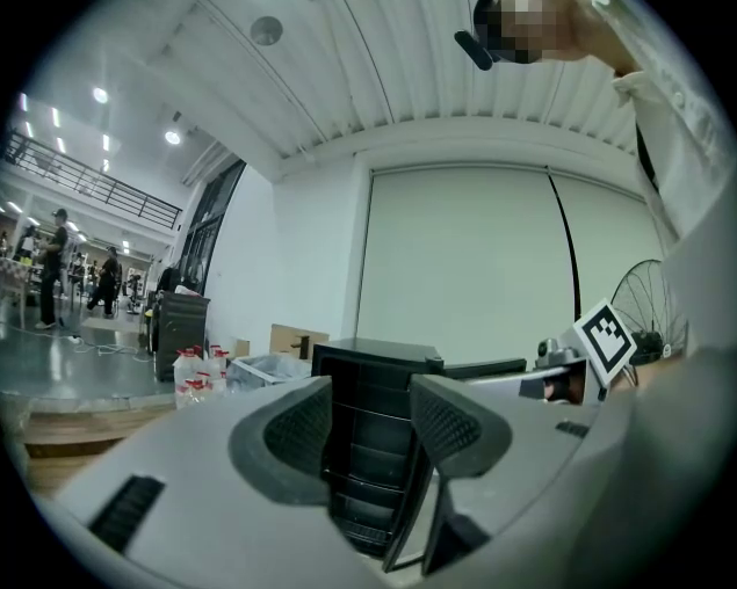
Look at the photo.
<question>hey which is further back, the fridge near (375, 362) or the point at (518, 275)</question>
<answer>the point at (518, 275)</answer>
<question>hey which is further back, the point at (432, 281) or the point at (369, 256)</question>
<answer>the point at (369, 256)</answer>
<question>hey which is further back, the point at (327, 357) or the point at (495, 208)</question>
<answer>the point at (495, 208)</answer>
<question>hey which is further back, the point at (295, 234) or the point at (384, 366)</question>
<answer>the point at (295, 234)</answer>
